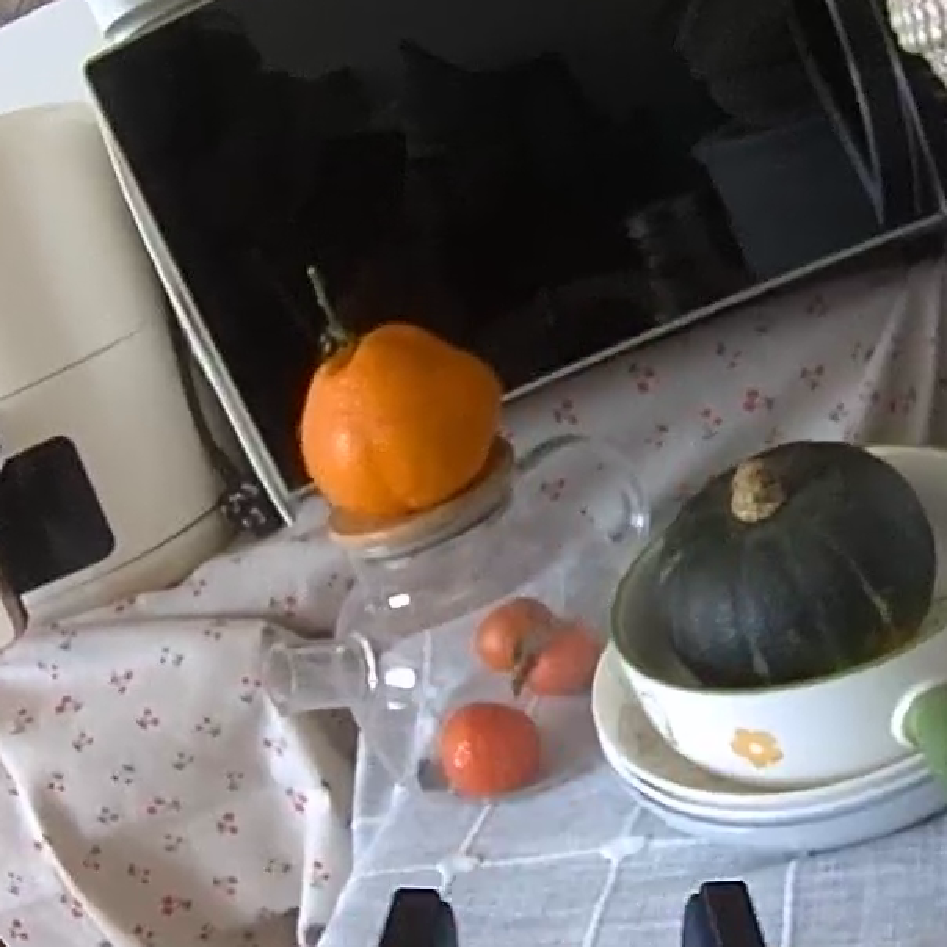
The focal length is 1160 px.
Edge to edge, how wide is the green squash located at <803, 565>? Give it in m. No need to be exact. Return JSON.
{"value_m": 0.10}

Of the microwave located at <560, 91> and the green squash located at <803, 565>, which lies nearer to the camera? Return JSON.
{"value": "green squash"}

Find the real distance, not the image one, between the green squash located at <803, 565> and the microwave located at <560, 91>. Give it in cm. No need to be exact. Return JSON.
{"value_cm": 30}

